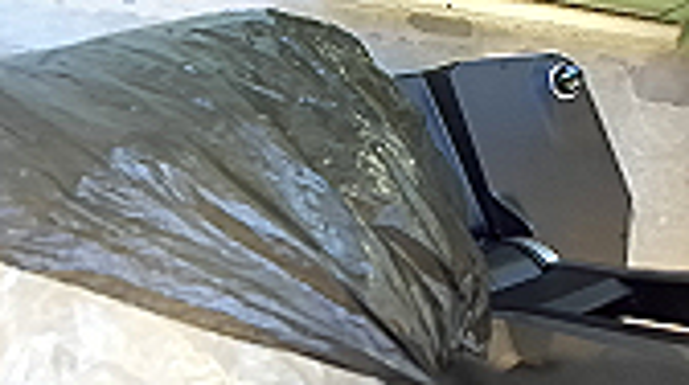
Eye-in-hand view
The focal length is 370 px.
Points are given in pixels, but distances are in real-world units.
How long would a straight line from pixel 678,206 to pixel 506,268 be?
108.3 centimeters.
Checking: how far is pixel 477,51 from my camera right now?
85.2 centimeters.
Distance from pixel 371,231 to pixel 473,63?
45.9 centimeters.
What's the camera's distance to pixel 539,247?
39.8 centimeters.
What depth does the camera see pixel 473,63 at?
52.0 centimeters.
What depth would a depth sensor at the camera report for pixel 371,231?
14.2 centimeters.
